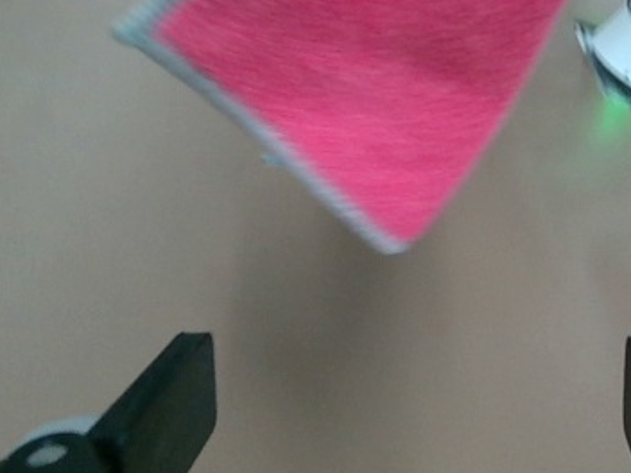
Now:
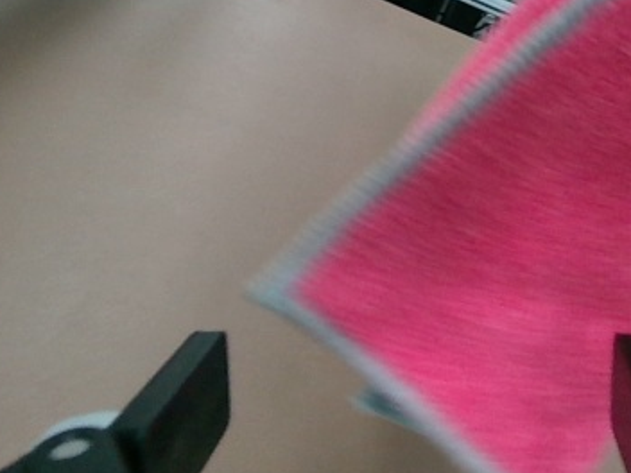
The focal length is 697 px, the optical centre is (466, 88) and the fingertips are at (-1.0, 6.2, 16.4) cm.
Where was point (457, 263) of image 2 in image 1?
[312, 19]
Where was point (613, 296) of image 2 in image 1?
[457, 61]
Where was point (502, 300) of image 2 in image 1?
[355, 57]
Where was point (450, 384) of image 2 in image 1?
[306, 127]
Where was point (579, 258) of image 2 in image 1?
[426, 24]
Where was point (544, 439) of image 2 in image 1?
[391, 180]
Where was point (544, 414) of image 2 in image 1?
[392, 159]
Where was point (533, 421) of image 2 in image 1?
[382, 165]
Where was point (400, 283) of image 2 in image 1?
[259, 34]
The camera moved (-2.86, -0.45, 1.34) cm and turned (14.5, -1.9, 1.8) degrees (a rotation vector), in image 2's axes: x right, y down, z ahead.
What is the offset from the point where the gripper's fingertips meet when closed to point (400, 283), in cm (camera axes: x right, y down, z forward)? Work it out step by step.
Same point in image 1: (259, 34)
Lens distortion: small
Corrected for the turn = (259, 34) rotated by (-14.5, 1.9, -1.8) degrees = (283, 218)
Disparity in x = 283 - 400 = -117 px
Pixels from centre = 283 - 466 = -183 px
Depth = (focal length · move right - pixels from centre · move ahead) / disparity = (697 · (-2.86) - (-183) · 1.34) / (-117) = (-1993.42 - (-245.22)) / (-117) = -1748.2 / (-117) = 14.9 cm
Right of the camera = (x - centre x) · depth / focal length = (400 - 466) · 14.9 / 697 = -1.4 cm
Down from the camera = (y - centre y) · depth / focal length = (283 - 88) · 14.9 / 697 = 4.2 cm
From the fingertips = (right, down, depth) - fingertips = (-1.4, 4.2, 14.9) - (-1.0, 6.2, 16.4) = (-0.4, -2.0, -1.5) cm
Between the fingers? no
